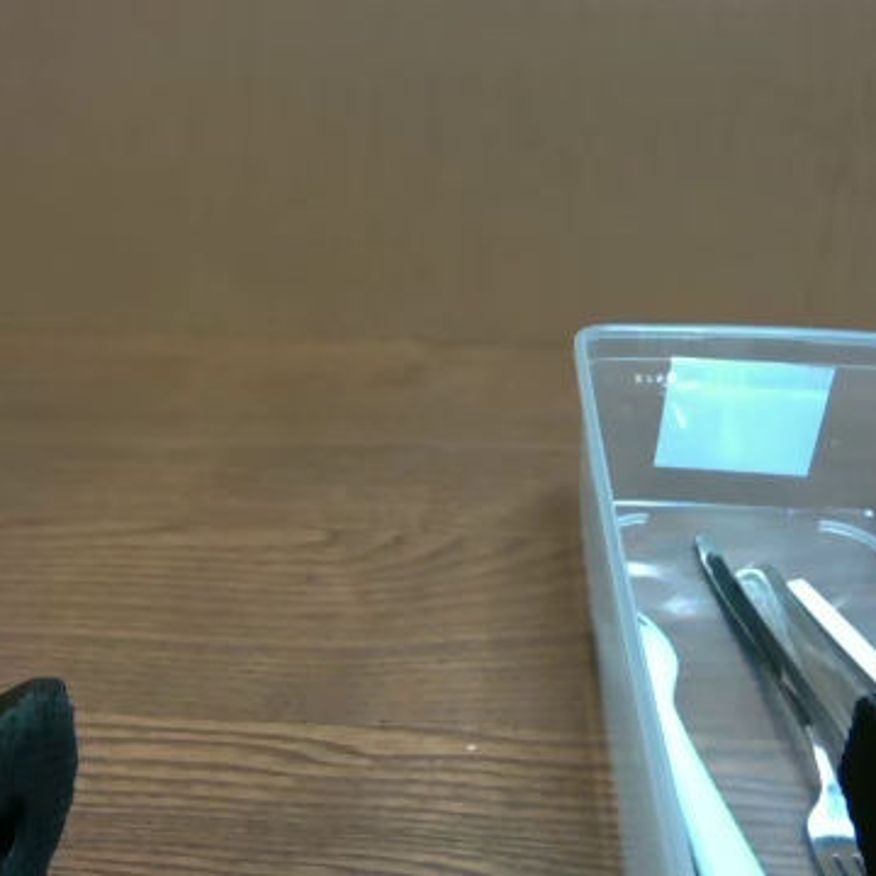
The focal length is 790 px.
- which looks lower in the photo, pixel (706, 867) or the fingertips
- Pixel (706, 867).
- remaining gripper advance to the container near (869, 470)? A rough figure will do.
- 12 in.
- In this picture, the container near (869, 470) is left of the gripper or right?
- Right.
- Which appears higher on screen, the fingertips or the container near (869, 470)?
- The container near (869, 470).
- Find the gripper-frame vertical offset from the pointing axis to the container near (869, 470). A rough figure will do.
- 5 in down.
